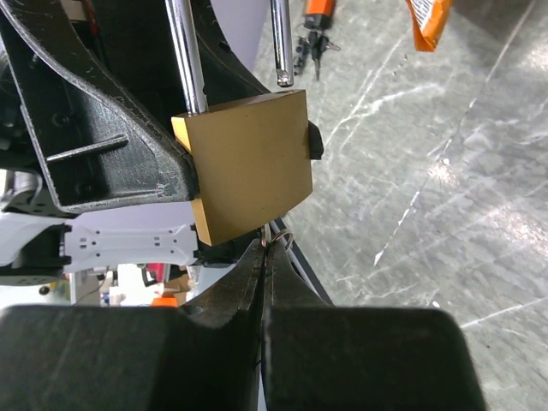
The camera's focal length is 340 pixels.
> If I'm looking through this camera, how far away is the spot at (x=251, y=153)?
11.6 centimeters
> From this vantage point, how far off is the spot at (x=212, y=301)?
7.9 centimeters
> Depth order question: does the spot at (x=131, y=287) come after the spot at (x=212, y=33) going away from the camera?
Yes
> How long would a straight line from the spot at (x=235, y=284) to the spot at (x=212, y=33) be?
14.2 centimeters
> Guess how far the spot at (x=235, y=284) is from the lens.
9.2 centimeters
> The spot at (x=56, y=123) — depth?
13.8 centimeters
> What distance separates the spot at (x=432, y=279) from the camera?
33.9 centimeters
